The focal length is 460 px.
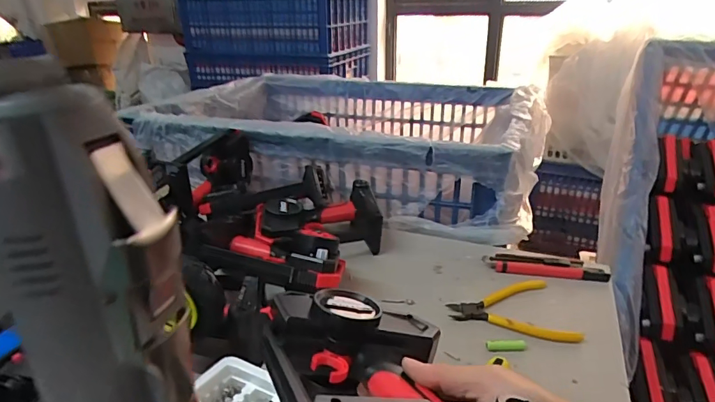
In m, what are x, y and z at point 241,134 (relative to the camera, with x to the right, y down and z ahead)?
(-0.218, -0.126, 0.869)

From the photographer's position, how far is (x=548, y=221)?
6.877 feet

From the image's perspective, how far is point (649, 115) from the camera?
935mm

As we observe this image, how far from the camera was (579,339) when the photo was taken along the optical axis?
525 mm

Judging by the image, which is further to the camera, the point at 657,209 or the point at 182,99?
the point at 182,99

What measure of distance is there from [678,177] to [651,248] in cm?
16.0

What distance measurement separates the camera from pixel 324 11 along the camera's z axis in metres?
2.171

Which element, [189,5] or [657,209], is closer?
[657,209]

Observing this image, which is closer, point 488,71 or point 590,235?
point 590,235

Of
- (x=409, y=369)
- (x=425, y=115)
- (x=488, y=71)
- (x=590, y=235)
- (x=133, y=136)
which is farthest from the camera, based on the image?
(x=488, y=71)

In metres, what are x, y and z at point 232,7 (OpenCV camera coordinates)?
(-0.625, -0.966, 2.309)

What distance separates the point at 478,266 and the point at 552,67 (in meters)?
1.491

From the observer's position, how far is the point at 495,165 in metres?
0.726

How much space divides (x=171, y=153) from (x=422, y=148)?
54.5 centimetres

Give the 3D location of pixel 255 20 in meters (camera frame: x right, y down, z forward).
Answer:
(-0.504, -0.890, 2.269)

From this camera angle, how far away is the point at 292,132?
83.9 centimetres

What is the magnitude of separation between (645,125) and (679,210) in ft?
0.599

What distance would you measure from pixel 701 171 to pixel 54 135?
1076mm

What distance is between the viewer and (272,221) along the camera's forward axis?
66.8 centimetres

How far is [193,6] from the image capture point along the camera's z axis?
238.4 centimetres

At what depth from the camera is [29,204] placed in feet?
0.328

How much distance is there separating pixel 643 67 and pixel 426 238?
66.7 cm

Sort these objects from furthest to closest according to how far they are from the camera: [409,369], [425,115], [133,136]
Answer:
[425,115], [133,136], [409,369]
